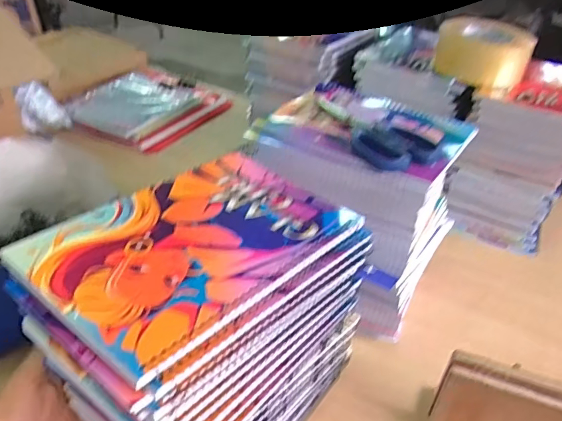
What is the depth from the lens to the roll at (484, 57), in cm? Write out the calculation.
Edges: (438, 31), (528, 65)
Actual size across the line of sight ≈ 13.7 cm
Apparent size = sqrt((528 - 438)^2 + (65 - 31)^2) = 96 px
Focal length ≈ 450 px
Depth = focal length * actual size / apparent size = 450 * 13.7 / 96 = 64.2 cm
